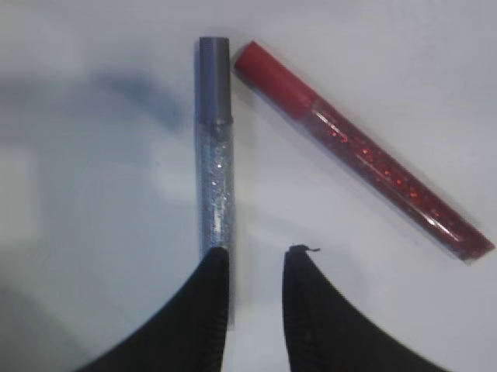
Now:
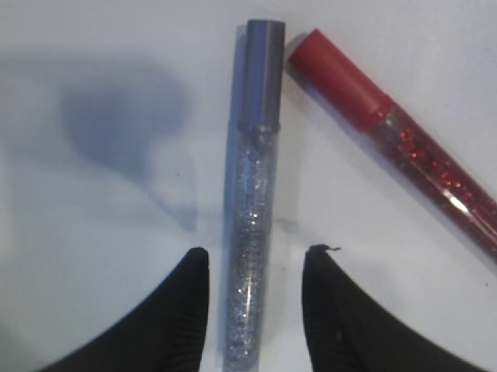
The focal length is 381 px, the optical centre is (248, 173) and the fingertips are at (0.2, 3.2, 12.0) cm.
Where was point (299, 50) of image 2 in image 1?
[242, 58]
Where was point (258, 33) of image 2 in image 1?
[207, 49]
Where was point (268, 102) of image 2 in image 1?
[220, 101]
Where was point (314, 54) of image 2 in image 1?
[253, 61]
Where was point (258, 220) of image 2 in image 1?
[222, 196]
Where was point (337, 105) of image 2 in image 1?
[275, 99]
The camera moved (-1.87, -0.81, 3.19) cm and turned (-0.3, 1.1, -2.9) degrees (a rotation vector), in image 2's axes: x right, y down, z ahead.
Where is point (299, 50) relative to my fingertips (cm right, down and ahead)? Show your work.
Match in image 1: (242, 58)
Lens distortion: small
Corrected for the turn = (242, 58) rotated by (0.3, -1.1, 2.9) degrees = (241, 55)
Shift in x = 241 − 299 = -58 px
Pixels from centre = 241 − 248 = -7 px
Depth = (focal length × move right − pixels from centre × move ahead) ÷ shift = (381 × (-1.87) − (-7) × 3.19) ÷ (-58) = (-712.47 − (-22.33)) ÷ (-58) = -690.14 ÷ (-58) = 11.9 cm
Right of the camera = (x − centre x) × depth ÷ focal length = (299 − 248) × 11.9 ÷ 381 = 1.6 cm
Down from the camera = (y − centre y) × depth ÷ focal length = (50 − 173) × 11.9 ÷ 381 = -3.8 cm
Offset = (right, down, depth) − fingertips = (1.6, -3.8, 11.9) − (0.2, 3.2, 12.0) = (1.4, -7.0, -0.1) cm
Would the fingertips close on that exact spot? no
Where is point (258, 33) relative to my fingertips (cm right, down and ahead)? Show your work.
Match in image 1: (207, 49)
Lens distortion: small
Corrected for the turn = (207, 49) rotated by (0.3, -1.1, 2.9) degrees = (206, 44)
Shift in x = 206 − 258 = -52 px
Pixels from centre = 206 − 248 = -42 px
Depth = (focal length × move right − pixels from centre × move ahead) ÷ shift = (381 × (-1.87) − (-42) × 3.19) ÷ (-52) = (-712.47 − (-133.98)) ÷ (-52) = -578.49 ÷ (-52) = 11.1 cm
Right of the camera = (x − centre x) × depth ÷ focal length = (258 − 248) × 11.1 ÷ 381 = 0.3 cm
Down from the camera = (y − centre y) × depth ÷ focal length = (33 − 173) × 11.1 ÷ 381 = -4.1 cm
Offset = (right, down, depth) − fingertips = (0.3, -4.1, 11.1) − (0.2, 3.2, 12.0) = (0.1, -7.3, -0.9) cm
Would the fingertips close on that exact spot? no
